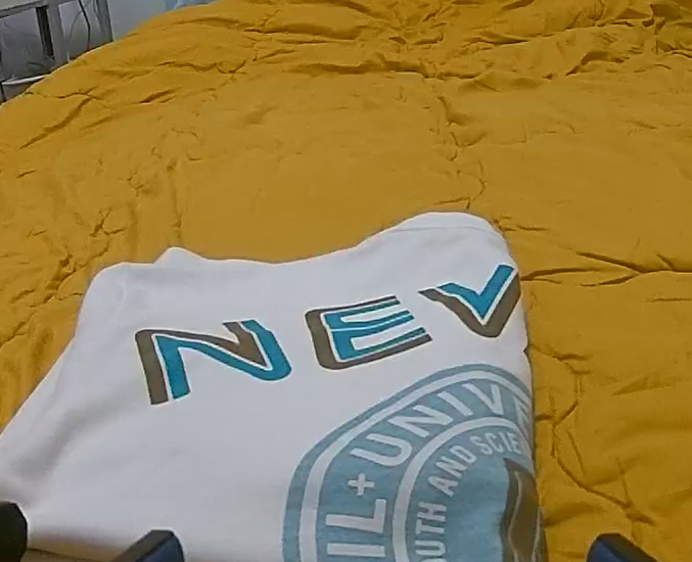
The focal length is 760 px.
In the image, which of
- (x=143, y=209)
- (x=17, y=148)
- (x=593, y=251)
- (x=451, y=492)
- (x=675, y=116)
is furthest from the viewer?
(x=17, y=148)

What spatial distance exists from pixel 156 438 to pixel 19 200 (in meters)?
0.533

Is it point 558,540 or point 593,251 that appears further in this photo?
point 593,251

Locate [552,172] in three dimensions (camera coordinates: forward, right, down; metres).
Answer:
(0.662, 0.183, -0.100)

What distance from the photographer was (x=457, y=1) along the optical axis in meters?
1.504

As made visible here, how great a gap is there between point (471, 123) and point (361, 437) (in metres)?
0.629

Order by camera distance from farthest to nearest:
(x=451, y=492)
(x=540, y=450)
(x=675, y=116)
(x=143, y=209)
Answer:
(x=675, y=116)
(x=143, y=209)
(x=540, y=450)
(x=451, y=492)

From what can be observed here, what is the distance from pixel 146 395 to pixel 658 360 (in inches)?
9.73

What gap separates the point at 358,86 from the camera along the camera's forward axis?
3.544ft

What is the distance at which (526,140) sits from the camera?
751 millimetres

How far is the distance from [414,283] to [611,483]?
0.177 m

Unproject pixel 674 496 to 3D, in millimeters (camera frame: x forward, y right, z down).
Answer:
(257, 122, 78)

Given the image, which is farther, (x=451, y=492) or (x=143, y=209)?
(x=143, y=209)

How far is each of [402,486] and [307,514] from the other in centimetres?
3.3

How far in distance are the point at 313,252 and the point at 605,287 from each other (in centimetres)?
20.9

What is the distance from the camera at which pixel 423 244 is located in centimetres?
45.7

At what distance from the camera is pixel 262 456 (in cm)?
26.9

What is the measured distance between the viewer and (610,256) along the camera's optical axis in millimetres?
497

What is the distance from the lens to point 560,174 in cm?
65.3

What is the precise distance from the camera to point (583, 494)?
0.274 m

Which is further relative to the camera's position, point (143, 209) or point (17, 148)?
point (17, 148)

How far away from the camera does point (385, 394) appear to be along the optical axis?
0.985 ft

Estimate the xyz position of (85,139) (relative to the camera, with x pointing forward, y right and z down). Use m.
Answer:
(0.961, -0.346, -0.193)
